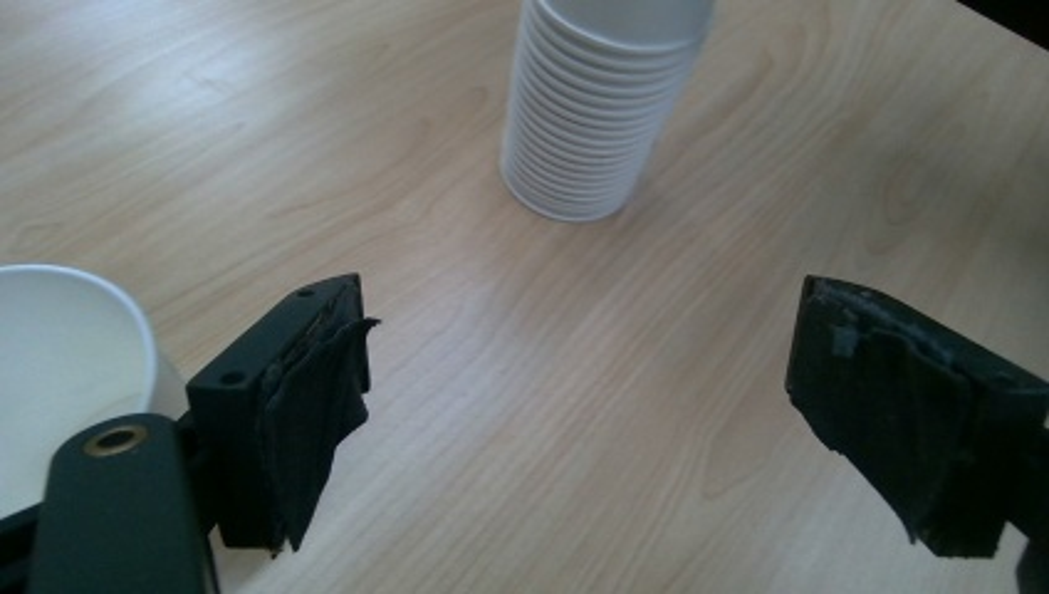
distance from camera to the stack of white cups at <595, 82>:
198 mm
